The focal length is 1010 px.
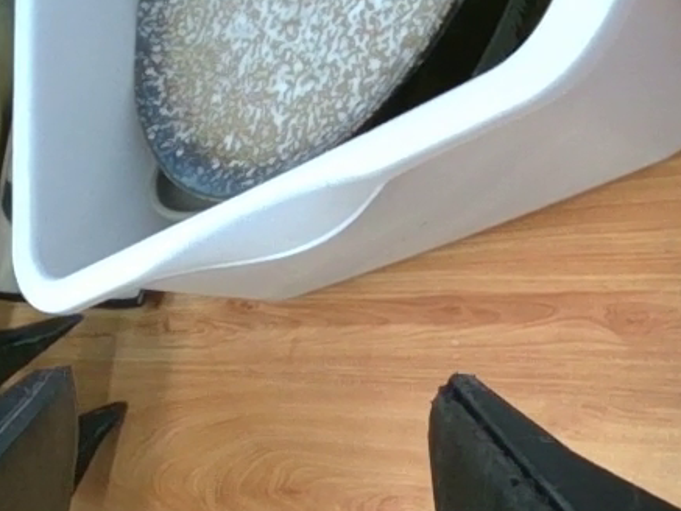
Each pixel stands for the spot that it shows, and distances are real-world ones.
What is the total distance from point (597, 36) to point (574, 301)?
6.96 inches

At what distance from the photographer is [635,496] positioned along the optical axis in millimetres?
94

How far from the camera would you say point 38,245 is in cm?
46.1

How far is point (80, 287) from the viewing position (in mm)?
427

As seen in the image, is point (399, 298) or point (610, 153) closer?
point (610, 153)

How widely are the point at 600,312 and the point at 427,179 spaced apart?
0.11 m

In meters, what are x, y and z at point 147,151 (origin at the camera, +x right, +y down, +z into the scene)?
(-0.103, -0.054, 0.524)

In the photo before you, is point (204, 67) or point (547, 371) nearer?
point (547, 371)

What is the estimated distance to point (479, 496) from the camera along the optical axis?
114mm

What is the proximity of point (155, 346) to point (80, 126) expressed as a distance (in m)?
0.17

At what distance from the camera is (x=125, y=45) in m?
0.55

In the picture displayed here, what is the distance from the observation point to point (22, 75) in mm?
497

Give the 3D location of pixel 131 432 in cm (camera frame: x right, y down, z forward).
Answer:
(-13.3, 11.1, 62.2)

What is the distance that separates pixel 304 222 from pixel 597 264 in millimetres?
135

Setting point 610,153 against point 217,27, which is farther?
point 217,27

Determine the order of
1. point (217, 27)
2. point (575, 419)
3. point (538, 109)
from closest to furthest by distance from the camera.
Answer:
point (538, 109) → point (575, 419) → point (217, 27)

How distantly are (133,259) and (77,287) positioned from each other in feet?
0.13

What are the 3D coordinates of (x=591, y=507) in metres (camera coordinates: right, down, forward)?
(0.022, 0.023, 0.092)

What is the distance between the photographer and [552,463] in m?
0.10

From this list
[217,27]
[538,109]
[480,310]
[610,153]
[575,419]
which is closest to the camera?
[538,109]

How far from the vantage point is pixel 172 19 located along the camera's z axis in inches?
20.81

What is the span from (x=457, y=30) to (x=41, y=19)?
0.24 meters

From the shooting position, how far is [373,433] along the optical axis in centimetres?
49.2
